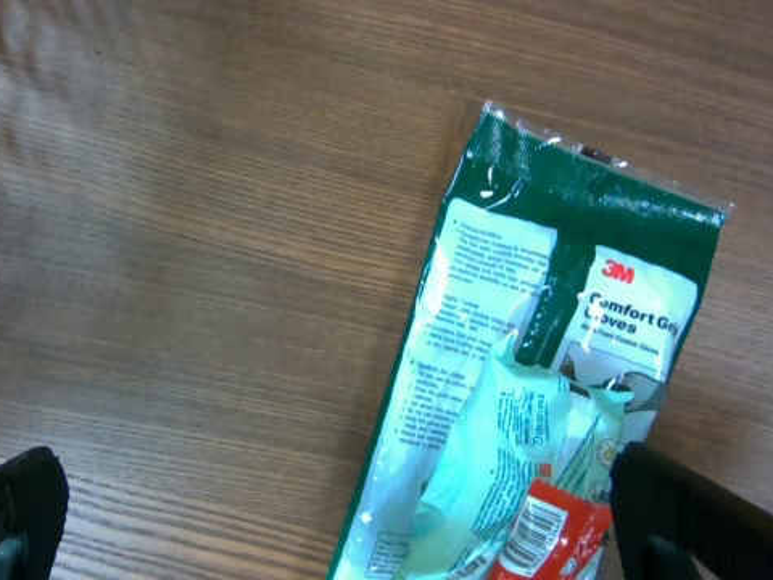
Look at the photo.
Q: Compute the distance between the fingertips and the packet at x=572, y=248.
A: About 0.191 m.
